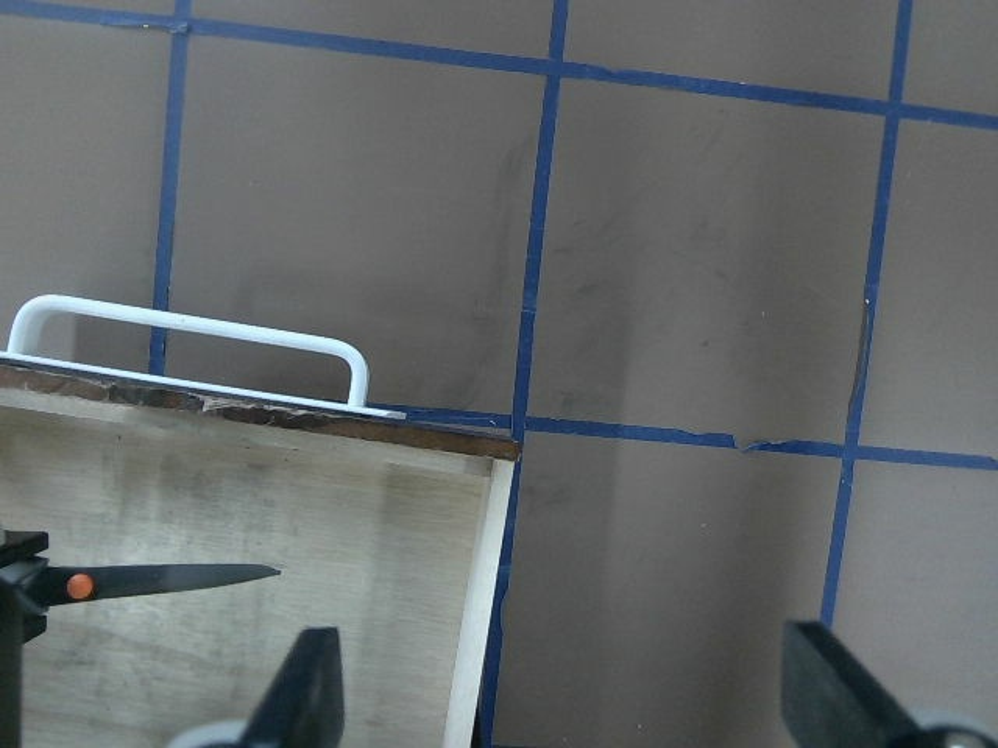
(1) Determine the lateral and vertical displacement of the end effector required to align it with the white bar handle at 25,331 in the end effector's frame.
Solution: Shift 9.5 in to the left and 2.4 in up.
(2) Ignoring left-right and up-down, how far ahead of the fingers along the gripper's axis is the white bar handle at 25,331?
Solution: Estimated 7.6 in.
